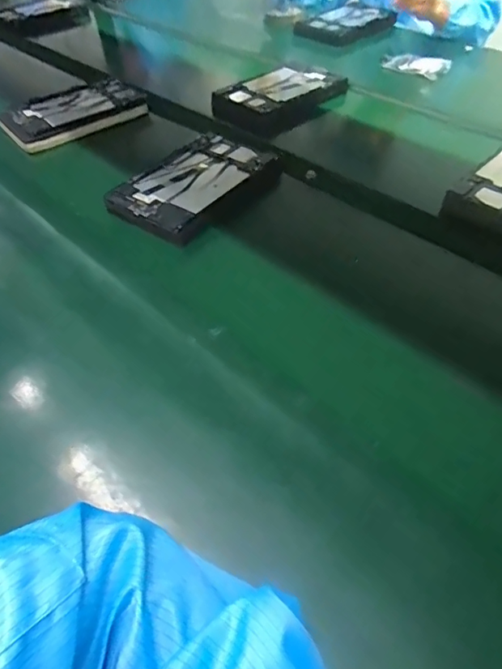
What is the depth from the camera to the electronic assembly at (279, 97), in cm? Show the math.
Opposite edges: (222, 121), (344, 77)
Physical size parallel to the image plane ≈ 26.1 cm
Apparent size = sqrt((344 - 222)^2 + (121 - 77)^2) = 130 px
Focal length ≈ 460 px
Depth = focal length * physical size / apparent size = 460 * 26.1 / 130 = 92.4 cm
